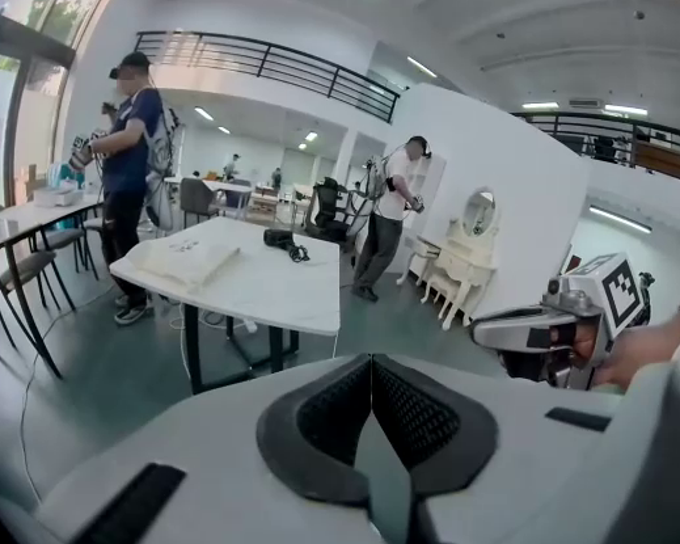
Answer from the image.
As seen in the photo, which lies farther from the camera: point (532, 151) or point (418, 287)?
Point (418, 287)

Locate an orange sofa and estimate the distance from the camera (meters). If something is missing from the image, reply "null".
null

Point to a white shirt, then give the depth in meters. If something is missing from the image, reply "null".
(392, 206), 1.8 m

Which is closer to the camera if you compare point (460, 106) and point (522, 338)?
Point (522, 338)

